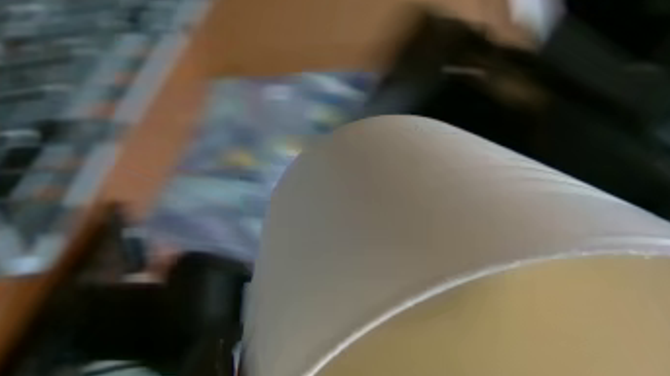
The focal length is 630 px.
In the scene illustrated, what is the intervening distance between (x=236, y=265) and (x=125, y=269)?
16.0 centimetres

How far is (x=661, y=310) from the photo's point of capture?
0.115 metres

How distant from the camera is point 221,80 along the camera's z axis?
0.987m

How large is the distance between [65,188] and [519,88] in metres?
0.280

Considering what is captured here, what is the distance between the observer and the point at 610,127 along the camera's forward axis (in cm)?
21.6

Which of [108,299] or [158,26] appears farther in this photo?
[158,26]

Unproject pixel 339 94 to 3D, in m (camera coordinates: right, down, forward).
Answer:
(0.004, -0.145, 0.981)

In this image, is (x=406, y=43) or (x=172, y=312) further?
(x=172, y=312)

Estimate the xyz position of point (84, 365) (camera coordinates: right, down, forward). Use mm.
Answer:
(-198, 140, 486)

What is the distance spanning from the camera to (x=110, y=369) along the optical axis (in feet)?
1.576

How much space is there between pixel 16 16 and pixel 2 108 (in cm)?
7.7

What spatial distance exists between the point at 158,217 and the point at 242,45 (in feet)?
1.238

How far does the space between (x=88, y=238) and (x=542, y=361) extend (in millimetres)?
515

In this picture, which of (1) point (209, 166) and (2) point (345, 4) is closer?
(2) point (345, 4)

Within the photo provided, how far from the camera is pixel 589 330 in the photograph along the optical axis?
4.93 inches

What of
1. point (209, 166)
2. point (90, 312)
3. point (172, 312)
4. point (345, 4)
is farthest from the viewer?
point (209, 166)

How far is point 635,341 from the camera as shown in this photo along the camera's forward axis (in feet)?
0.393

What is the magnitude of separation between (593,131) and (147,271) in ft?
1.665

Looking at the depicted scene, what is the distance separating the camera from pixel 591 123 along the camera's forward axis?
216mm

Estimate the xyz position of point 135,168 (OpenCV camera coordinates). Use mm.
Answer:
(-229, -22, 701)

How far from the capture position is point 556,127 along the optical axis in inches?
8.58

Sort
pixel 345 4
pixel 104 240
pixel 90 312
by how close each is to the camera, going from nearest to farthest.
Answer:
1. pixel 90 312
2. pixel 104 240
3. pixel 345 4

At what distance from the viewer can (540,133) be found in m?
0.219
